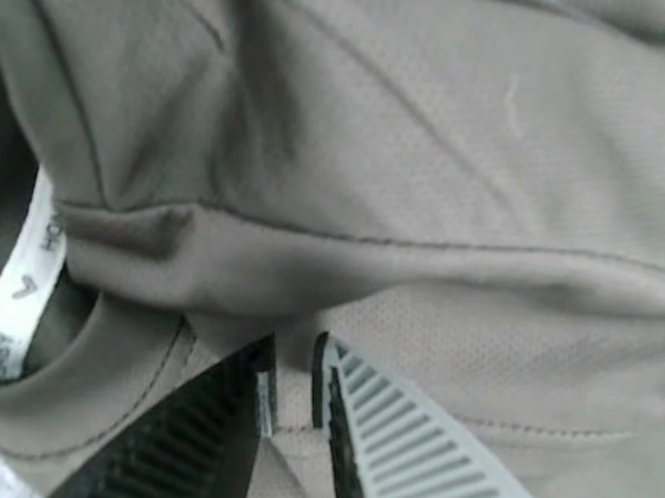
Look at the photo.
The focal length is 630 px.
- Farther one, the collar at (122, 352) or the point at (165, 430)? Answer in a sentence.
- Of the collar at (122, 352) and the point at (165, 430), the one sitting further away is the collar at (122, 352).
